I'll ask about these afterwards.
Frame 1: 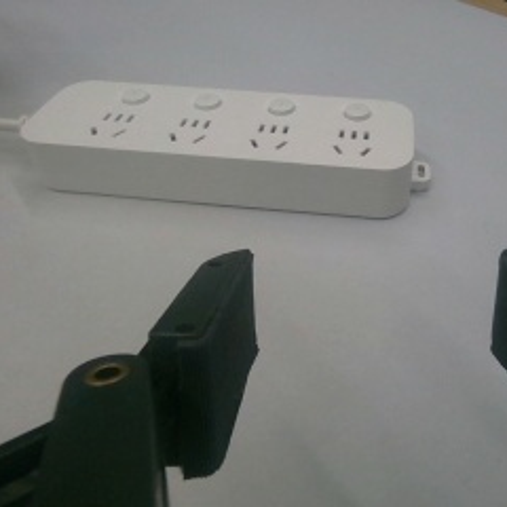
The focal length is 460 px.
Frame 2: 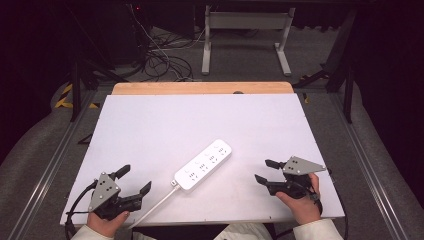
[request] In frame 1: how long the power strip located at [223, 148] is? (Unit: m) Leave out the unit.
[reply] 0.199
